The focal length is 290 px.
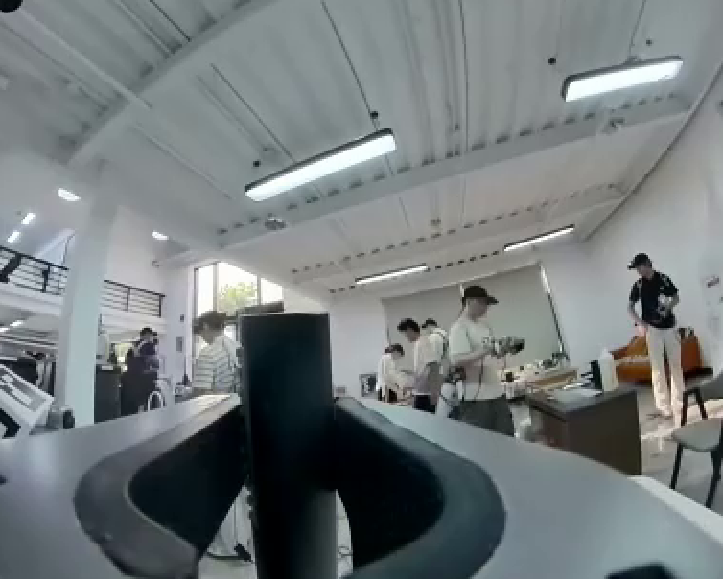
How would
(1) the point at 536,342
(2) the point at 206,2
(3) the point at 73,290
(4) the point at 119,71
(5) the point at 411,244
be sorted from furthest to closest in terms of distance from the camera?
(1) the point at 536,342
(5) the point at 411,244
(3) the point at 73,290
(4) the point at 119,71
(2) the point at 206,2

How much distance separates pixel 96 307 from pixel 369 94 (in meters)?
2.61

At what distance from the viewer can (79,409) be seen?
135.2cm

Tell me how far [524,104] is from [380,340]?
16.030 ft

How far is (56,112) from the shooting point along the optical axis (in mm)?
1089

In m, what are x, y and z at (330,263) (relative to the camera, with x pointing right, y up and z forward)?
(-0.539, 0.461, 5.169)

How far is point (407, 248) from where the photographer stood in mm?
4891

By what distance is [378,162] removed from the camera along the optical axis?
2.63m

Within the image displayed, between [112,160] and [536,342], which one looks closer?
[112,160]

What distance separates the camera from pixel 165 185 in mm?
2229

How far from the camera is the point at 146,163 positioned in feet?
6.23

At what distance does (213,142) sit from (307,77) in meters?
0.93

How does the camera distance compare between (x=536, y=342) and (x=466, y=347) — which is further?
(x=536, y=342)

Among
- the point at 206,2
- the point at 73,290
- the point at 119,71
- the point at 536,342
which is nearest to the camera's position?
the point at 206,2

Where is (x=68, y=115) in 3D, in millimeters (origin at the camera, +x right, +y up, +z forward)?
(-2035, 1227, 1166)

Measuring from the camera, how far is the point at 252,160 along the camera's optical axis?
2.23 m

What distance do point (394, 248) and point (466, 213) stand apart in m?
1.33

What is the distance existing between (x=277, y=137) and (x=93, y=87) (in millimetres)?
1415

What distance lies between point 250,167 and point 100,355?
9.457 feet

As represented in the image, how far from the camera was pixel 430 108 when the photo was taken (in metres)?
2.08

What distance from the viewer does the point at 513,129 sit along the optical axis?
2.46m

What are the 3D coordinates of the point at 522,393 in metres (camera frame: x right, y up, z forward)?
(3.208, -2.060, 5.551)
